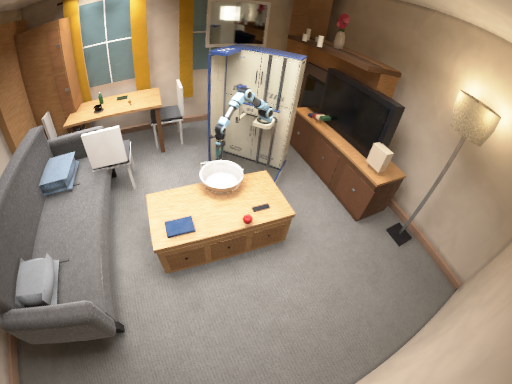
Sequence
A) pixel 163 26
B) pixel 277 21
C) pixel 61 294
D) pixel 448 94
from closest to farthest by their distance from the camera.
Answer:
pixel 61 294
pixel 448 94
pixel 163 26
pixel 277 21

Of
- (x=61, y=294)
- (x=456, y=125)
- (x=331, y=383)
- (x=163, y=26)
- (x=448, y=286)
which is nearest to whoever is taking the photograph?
(x=61, y=294)

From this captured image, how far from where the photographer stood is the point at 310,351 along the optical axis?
149.7 centimetres

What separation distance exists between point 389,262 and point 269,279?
128.9cm

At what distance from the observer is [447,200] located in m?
1.991

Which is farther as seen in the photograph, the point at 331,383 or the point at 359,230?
the point at 359,230

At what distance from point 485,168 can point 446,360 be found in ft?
6.093

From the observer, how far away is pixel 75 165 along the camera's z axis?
2056mm

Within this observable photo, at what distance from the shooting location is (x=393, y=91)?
224.2 centimetres

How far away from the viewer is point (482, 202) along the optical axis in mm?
1585

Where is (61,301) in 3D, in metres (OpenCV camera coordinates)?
(-1.346, 0.758, 1.134)

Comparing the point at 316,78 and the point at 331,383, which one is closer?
the point at 331,383

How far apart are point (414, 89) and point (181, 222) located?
8.950ft

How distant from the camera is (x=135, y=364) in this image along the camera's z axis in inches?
49.62

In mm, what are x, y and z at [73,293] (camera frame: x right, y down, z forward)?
(-1264, 703, 1203)

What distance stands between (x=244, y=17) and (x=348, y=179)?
8.929ft

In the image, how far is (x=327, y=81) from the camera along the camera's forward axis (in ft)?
8.721

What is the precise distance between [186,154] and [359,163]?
216.6 cm

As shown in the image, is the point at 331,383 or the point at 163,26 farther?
the point at 163,26

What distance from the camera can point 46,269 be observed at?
1141 mm

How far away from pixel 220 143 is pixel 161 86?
7.314 ft

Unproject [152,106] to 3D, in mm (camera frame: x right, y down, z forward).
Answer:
(-1236, -1021, 2536)

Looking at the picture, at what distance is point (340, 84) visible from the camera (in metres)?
2.455
